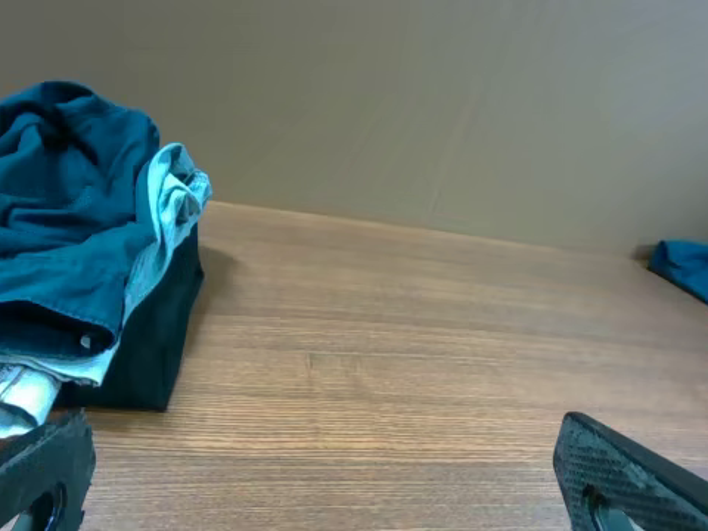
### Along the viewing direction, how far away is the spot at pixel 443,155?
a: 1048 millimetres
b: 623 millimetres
b: 623 millimetres

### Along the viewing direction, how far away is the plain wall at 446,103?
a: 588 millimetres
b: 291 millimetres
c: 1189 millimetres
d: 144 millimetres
a: 588 millimetres

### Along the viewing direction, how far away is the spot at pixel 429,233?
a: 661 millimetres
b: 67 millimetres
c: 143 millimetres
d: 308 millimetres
a: 661 millimetres

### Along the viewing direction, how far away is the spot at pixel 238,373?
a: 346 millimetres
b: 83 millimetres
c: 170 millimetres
a: 346 millimetres

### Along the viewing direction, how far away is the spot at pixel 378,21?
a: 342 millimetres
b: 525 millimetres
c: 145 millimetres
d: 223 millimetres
b: 525 millimetres

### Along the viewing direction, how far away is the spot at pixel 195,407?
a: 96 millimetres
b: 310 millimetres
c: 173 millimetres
b: 310 millimetres

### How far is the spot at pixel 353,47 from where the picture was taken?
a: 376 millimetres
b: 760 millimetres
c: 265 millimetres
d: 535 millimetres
d: 535 millimetres

